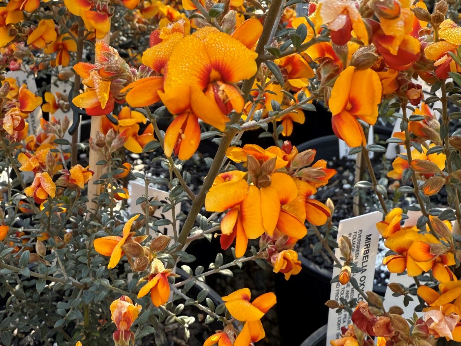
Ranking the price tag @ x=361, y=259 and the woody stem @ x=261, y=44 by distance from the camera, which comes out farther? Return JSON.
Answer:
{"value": "price tag"}
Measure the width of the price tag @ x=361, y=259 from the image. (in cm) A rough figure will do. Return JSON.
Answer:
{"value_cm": 3}
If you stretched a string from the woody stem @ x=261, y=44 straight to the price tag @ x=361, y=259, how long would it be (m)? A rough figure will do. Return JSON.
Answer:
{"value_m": 0.21}
